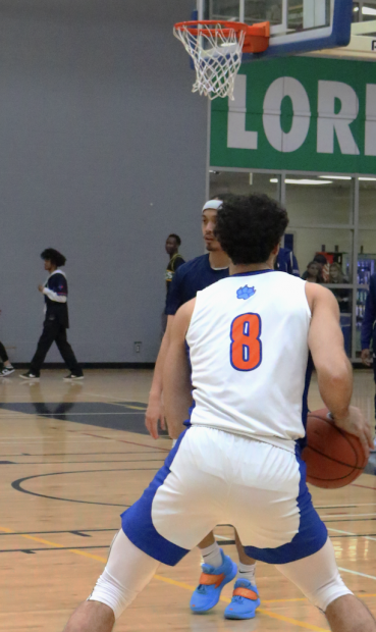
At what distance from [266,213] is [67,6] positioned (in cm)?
1725

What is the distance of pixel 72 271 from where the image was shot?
20.6 m

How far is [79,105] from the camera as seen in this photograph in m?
20.5

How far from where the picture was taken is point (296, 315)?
12.2 ft

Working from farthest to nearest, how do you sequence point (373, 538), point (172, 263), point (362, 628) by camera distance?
point (172, 263) > point (373, 538) > point (362, 628)

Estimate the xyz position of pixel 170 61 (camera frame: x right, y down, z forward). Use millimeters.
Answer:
(-283, -4166, 21214)

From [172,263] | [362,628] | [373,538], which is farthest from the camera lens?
[172,263]

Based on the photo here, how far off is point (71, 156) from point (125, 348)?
3.18 metres

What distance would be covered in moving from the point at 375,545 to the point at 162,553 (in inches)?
145

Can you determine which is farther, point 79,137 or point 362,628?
point 79,137

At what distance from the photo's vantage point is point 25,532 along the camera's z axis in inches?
287

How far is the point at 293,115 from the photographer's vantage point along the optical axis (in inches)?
875

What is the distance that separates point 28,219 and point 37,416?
7.22m

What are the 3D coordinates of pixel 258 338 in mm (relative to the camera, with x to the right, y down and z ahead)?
(200, 65, 3729)

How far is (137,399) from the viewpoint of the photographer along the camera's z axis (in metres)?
16.1

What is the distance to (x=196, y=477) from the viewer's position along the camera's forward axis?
3.66 metres

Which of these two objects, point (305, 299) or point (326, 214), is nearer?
point (305, 299)

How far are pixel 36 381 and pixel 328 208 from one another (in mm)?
6918

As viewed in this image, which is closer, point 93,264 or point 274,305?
point 274,305

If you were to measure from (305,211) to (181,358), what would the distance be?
18301mm

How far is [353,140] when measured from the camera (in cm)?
2278

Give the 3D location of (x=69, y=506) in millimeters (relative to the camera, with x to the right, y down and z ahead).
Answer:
(-736, 1179, 8219)

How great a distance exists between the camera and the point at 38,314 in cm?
2031
